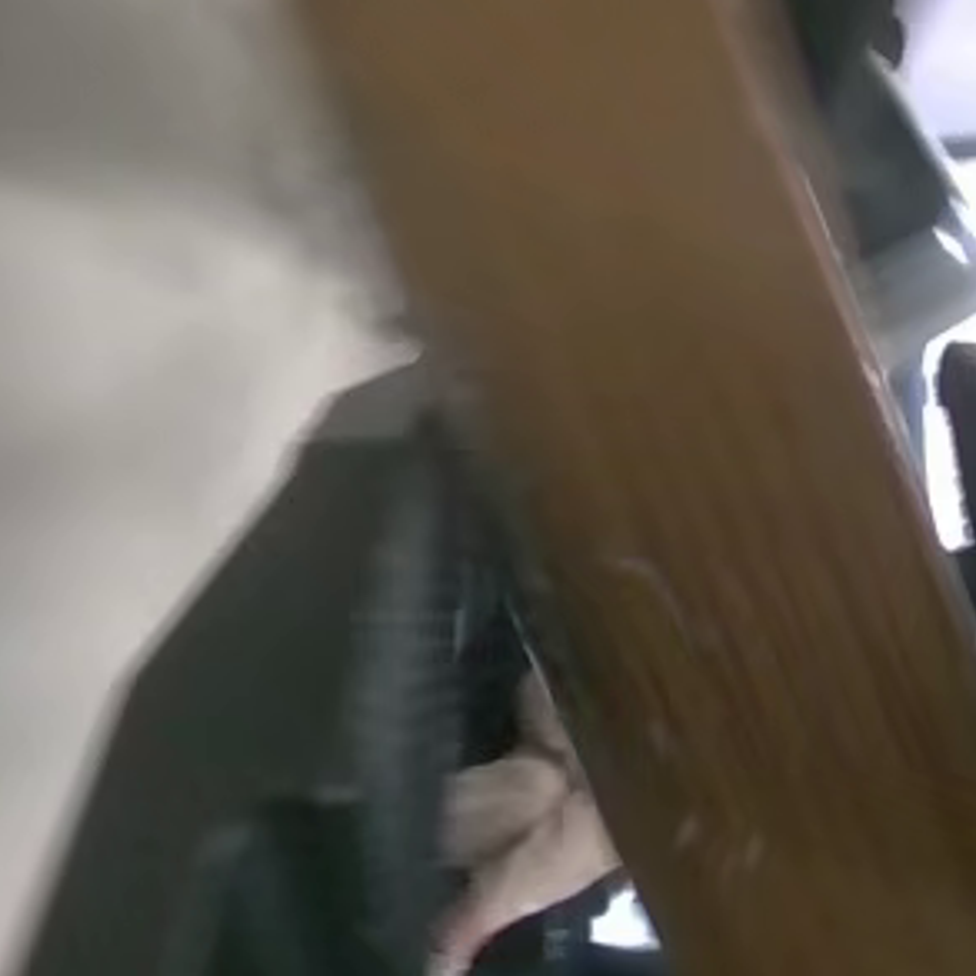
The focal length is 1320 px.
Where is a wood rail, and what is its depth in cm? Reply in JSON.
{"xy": [627, 324], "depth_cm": 7.8}
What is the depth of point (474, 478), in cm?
8.0
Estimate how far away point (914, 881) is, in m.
0.08
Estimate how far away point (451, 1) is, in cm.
7.8
